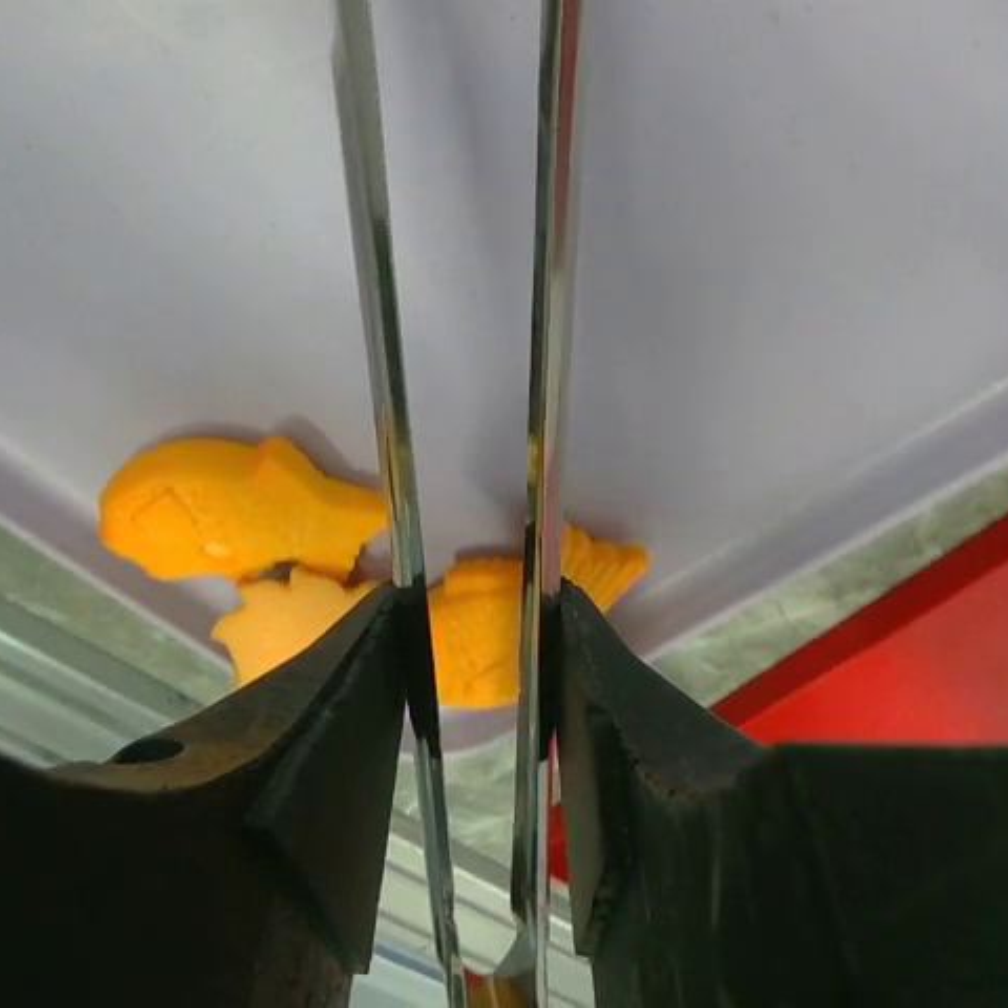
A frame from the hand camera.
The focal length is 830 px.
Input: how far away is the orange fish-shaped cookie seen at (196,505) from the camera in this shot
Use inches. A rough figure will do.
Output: 7 inches
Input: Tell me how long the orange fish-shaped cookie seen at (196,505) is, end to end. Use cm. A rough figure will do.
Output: 6 centimeters
